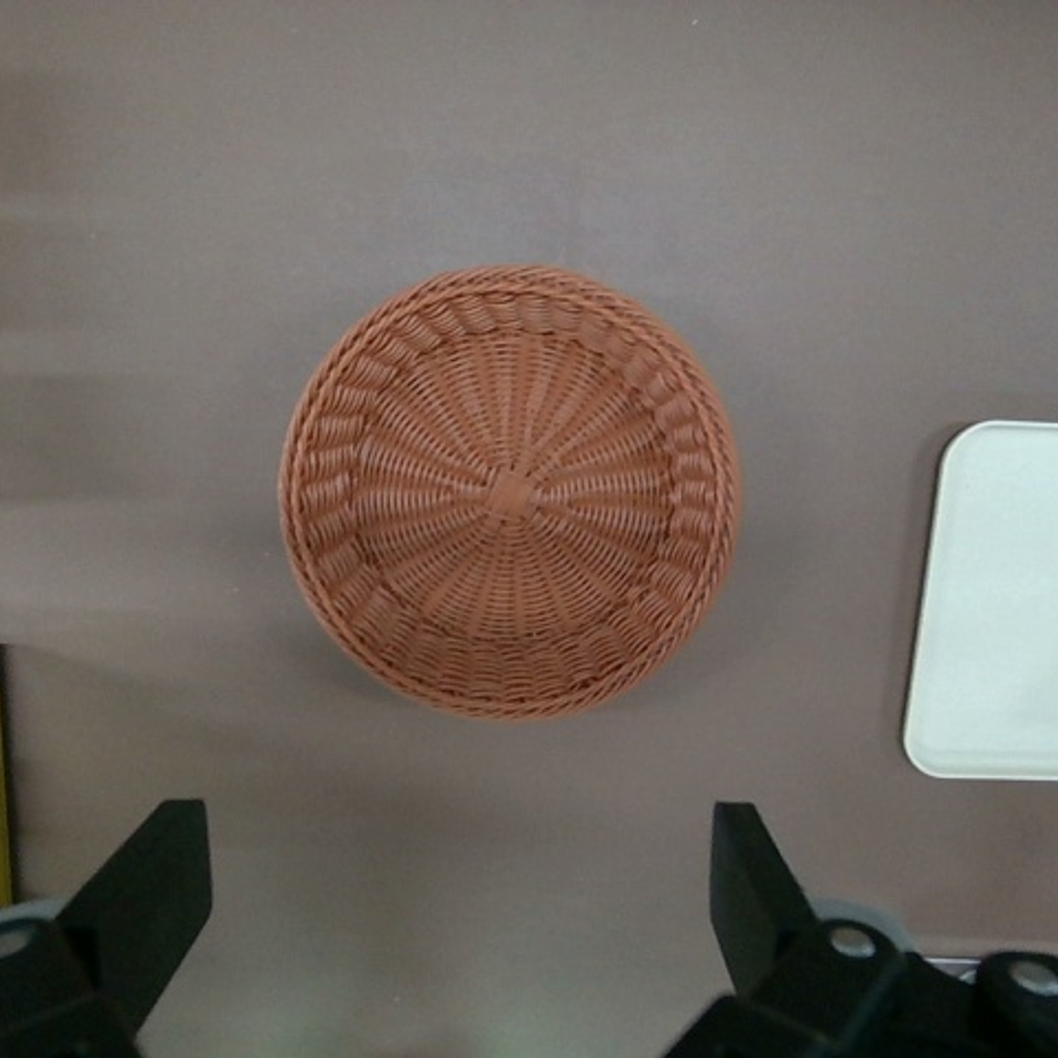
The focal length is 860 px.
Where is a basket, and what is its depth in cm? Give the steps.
Location: (512, 474)
Endpoints: (281, 493), (737, 493)
Size in pixels = 737 − 281 = 456 px
Actual size ≈ 28.9 cm
Depth = focal length × actual size ÷ size in pixels = 860 × 28.9 ÷ 456 = 54.5 cm
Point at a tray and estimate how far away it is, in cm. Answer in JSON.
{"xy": [1056, 512], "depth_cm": 60.2}
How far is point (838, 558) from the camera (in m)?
0.61
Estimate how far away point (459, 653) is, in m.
0.60
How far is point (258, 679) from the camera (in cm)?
62.8
